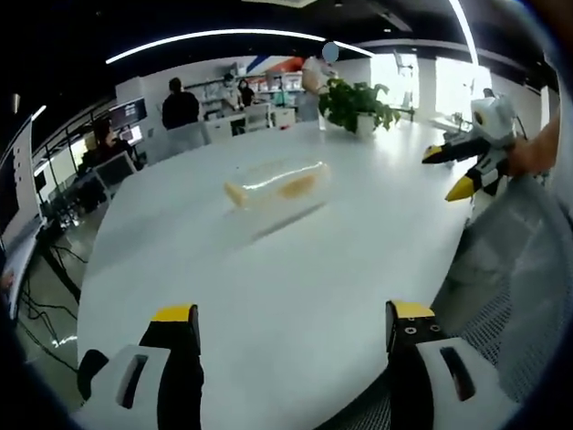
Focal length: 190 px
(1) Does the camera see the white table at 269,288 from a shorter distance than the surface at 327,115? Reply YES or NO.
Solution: YES
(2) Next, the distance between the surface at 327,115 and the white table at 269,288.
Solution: 837 millimeters
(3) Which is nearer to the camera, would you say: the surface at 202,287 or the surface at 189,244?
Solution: the surface at 202,287
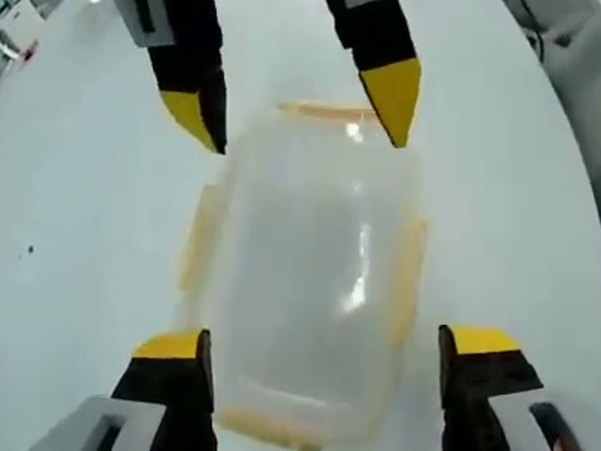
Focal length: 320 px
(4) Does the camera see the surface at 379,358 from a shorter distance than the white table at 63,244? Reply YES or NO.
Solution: YES
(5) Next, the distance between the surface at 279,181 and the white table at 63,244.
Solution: 252 millimeters
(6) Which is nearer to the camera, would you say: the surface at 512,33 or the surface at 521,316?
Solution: the surface at 521,316
